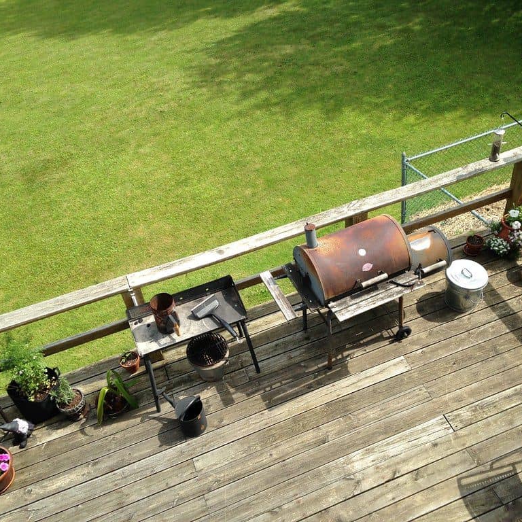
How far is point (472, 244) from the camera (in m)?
5.582
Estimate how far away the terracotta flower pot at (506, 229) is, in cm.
549.2
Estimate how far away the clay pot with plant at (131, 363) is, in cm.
486.3
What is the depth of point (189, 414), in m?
4.309
